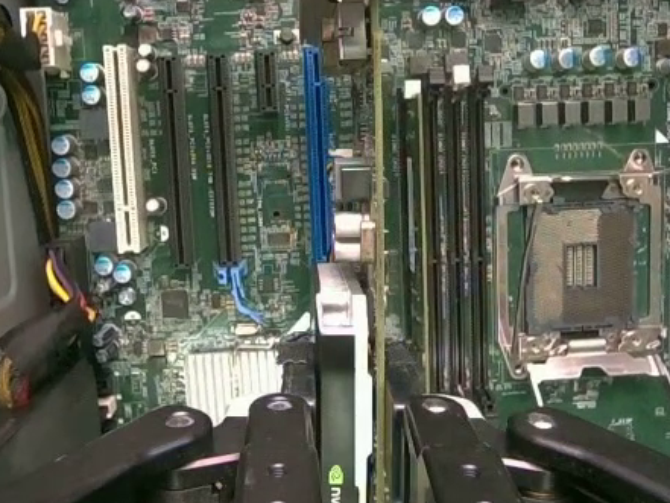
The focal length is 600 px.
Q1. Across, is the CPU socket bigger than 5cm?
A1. Yes.

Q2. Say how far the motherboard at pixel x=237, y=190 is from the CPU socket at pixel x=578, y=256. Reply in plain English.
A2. Approximately 15.5cm.

